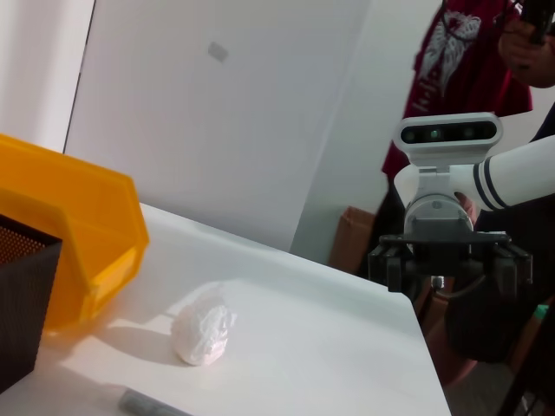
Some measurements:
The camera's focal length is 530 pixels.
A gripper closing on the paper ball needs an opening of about 6.5cm.
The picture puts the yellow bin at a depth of 53.7cm.
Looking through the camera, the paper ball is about 47.6cm away.
